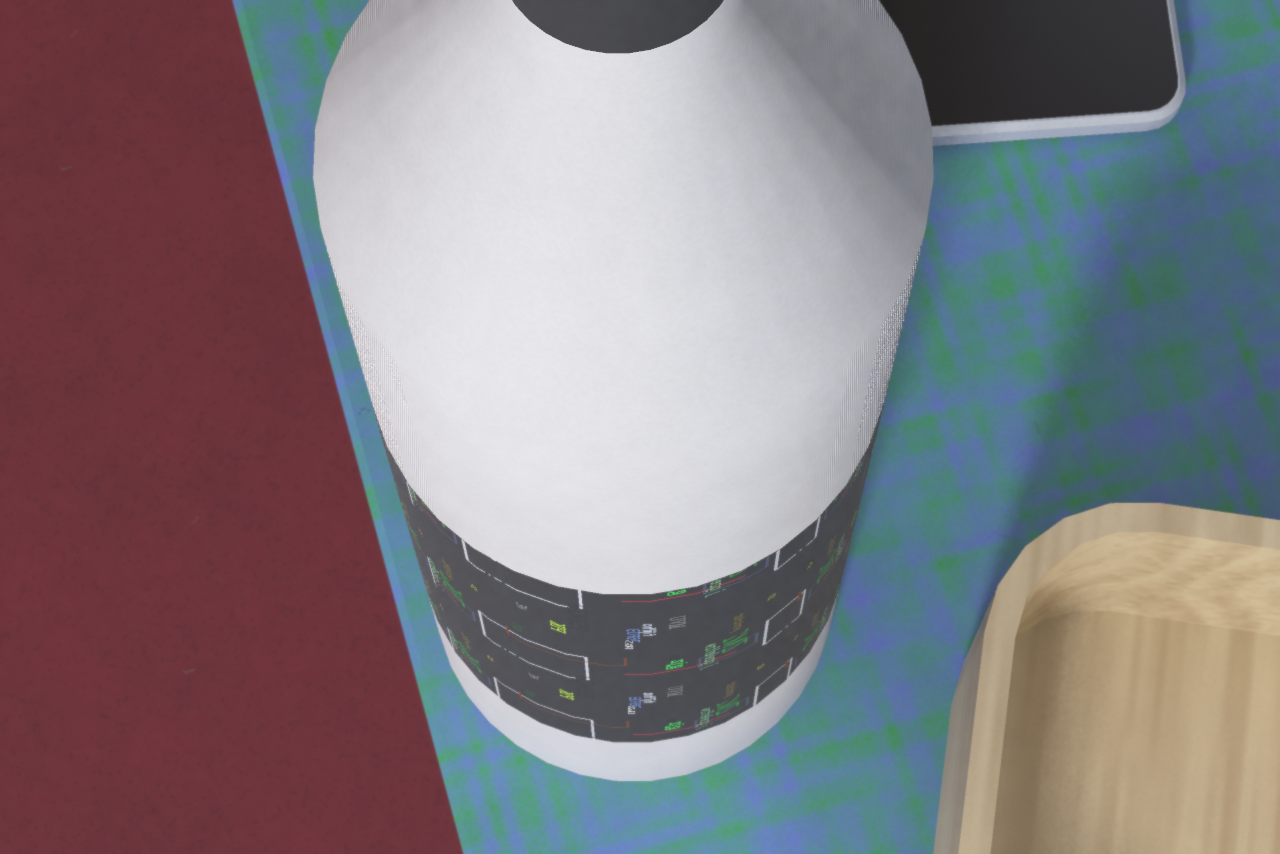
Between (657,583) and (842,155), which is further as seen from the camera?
(657,583)

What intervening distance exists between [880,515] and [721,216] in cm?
27.1

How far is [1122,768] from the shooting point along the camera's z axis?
60.3 cm

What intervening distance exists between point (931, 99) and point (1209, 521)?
138 millimetres

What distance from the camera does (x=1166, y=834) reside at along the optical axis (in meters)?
0.598

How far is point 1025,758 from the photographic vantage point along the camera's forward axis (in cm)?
60.3

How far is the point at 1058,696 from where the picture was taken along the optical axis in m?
0.608

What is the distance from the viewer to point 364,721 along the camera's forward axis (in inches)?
59.41

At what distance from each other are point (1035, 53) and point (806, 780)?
17.8 cm

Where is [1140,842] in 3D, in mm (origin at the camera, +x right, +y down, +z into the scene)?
(106, 88, 598)

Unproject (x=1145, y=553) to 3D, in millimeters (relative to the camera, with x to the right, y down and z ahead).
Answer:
(102, 26, 570)

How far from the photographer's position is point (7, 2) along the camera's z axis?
5.398 ft

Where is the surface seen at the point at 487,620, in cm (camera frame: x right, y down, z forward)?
(-2.7, 3.5, 50.7)

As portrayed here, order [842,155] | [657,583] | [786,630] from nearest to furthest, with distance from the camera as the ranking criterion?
[842,155]
[657,583]
[786,630]

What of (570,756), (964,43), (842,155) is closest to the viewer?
(842,155)

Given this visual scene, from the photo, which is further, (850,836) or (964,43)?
(964,43)

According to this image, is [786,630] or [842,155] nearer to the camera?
[842,155]

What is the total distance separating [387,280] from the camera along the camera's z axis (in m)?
0.383

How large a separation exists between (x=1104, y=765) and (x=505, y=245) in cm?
28.2

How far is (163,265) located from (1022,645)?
1.052 metres

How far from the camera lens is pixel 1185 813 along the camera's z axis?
59.9cm

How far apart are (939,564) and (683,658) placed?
131mm

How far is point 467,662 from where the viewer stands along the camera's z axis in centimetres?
56.7
